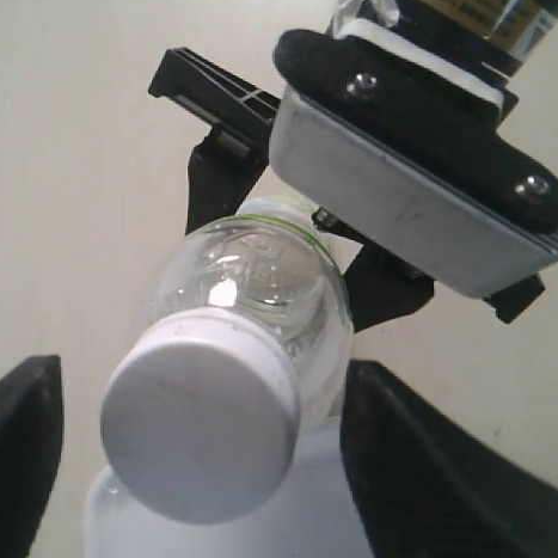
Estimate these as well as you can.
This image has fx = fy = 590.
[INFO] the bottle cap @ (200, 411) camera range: 4.4 inches
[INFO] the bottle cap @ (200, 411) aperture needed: 1.5 inches
